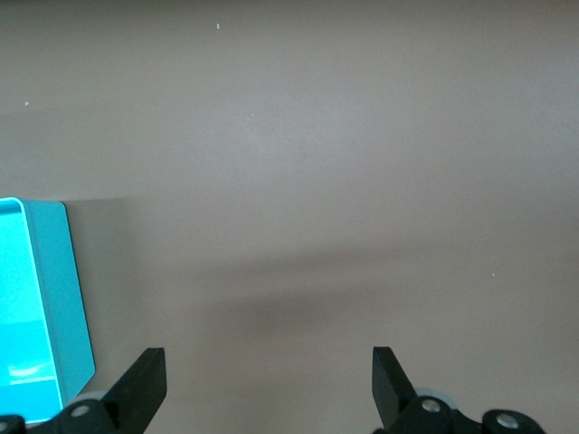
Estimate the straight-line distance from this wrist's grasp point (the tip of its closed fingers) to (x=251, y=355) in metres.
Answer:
0.474

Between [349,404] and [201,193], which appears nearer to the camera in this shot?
[201,193]

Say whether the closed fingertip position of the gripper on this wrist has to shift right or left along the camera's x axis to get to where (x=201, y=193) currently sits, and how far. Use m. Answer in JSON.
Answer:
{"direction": "left", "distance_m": 0.137}

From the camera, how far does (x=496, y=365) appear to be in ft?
1.996

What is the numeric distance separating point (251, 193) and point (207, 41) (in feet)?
0.806

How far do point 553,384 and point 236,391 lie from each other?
557mm

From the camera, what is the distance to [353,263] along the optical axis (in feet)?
1.917

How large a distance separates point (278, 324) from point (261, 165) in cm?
26.9

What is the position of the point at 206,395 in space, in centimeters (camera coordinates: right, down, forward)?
(-15.0, 30.7, 61.1)

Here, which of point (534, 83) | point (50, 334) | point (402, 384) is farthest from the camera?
point (534, 83)

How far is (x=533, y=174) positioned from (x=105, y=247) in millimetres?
715

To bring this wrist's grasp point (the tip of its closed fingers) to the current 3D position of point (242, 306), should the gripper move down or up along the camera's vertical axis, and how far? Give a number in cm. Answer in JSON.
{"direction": "down", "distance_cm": 8.2}

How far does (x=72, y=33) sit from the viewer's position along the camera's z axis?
53.7cm

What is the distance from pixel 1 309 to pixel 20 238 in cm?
12.7

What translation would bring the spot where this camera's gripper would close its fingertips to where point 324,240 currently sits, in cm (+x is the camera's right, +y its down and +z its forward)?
(6.3, -2.9, 41.5)

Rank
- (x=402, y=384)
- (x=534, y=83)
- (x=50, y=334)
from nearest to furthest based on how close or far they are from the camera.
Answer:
(x=402, y=384), (x=50, y=334), (x=534, y=83)

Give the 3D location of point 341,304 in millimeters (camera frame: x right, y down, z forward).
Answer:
(83, 141, 593)

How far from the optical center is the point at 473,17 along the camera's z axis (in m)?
0.539

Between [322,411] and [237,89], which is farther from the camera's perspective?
[322,411]

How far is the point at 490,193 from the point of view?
1.877 ft

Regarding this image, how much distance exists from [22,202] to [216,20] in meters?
0.383

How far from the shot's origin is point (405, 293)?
0.591 meters

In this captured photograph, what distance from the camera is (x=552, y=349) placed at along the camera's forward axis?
1.987 ft

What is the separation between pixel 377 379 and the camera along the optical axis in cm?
14.1

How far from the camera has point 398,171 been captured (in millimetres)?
567

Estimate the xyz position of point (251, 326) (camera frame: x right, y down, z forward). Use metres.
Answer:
(-0.070, 0.180, 0.597)

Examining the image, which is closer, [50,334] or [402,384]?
[402,384]
